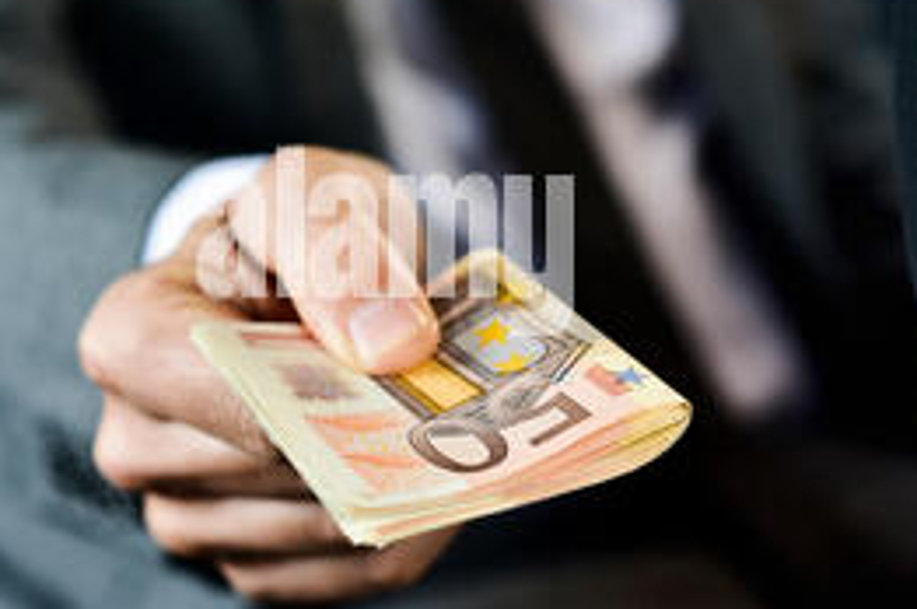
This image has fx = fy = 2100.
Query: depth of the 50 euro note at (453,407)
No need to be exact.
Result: Roughly 43 cm.
